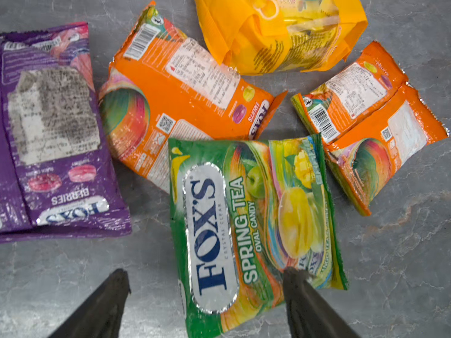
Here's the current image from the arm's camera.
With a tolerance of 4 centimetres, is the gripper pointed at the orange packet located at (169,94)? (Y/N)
N

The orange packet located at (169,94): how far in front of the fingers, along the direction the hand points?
Estimated 4.3 inches.

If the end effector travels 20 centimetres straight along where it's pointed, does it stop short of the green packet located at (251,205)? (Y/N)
N

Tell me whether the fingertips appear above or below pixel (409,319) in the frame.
The fingertips appear above pixel (409,319) in the frame.

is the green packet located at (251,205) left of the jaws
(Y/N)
N

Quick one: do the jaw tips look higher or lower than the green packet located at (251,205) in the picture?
The jaw tips are lower in the picture.

